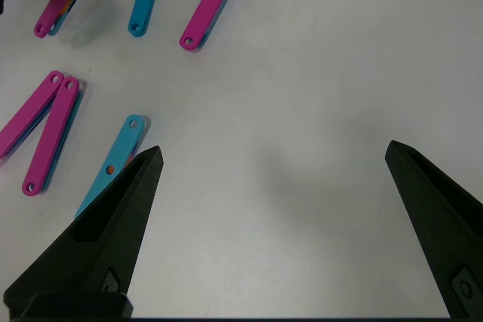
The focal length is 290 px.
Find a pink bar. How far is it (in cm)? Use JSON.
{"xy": [34, 182], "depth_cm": 28.9}
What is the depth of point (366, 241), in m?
0.248
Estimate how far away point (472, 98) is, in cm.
25.9
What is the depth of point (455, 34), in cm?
27.1
